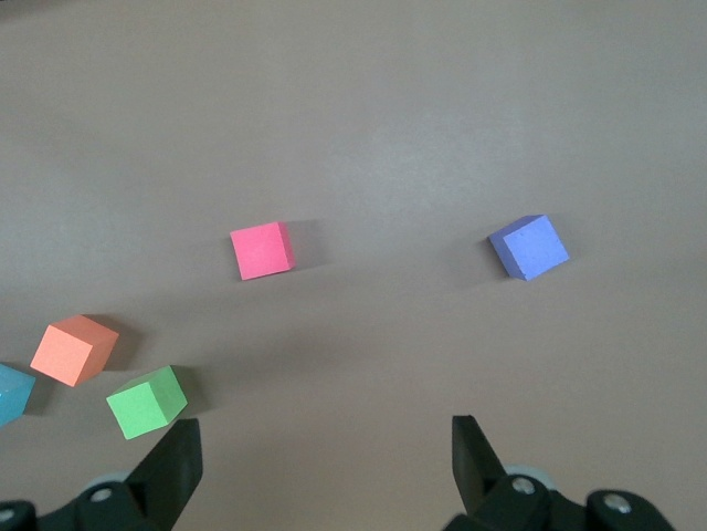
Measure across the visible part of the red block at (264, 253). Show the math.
Actual size ~ 5.8 cm
Edges: (257, 226), (269, 273)
Size in pixels = sqrt((269 - 257)**2 + (273 - 226)**2) = 49 px
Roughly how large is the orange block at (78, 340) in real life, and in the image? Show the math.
Actual size ~ 8.4 cm
Edges: (59, 380), (90, 318)
Size in pixels = sqrt((90 - 59)**2 + (380 - 318)**2) = 69 px
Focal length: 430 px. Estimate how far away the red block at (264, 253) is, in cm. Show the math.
Depth = focal length * actual size / size in pixels = 430 * 5.8 / 49 = 50.9 cm
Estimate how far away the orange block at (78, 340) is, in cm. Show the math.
Depth = focal length * actual size / size in pixels = 430 * 8.4 / 69 = 52.3 cm
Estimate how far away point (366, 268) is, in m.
0.572
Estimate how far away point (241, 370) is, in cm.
58.6
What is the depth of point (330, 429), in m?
0.594
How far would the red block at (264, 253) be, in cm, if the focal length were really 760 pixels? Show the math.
Depth = focal length * actual size / size in pixels = 760 * 5.8 / 49 = 90.0 cm
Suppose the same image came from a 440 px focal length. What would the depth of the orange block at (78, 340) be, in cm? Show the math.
Depth = focal length * actual size / size in pixels = 440 * 8.4 / 69 = 53.6 cm
